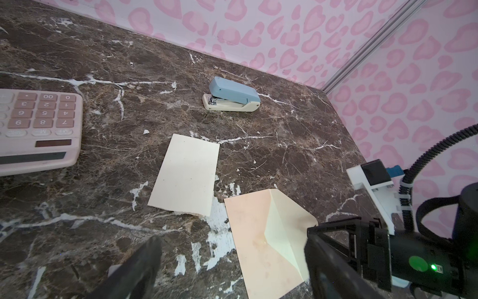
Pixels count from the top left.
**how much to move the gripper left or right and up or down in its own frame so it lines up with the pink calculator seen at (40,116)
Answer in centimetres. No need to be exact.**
26 centimetres to the left; 2 centimetres up

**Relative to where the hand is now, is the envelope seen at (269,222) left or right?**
right

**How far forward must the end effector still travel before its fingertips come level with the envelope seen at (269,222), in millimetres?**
168 millimetres

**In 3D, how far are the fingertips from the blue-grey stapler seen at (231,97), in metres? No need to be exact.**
0.34 metres

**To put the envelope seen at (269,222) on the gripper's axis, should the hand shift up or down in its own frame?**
down

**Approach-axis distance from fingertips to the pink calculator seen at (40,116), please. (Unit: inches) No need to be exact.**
6 inches

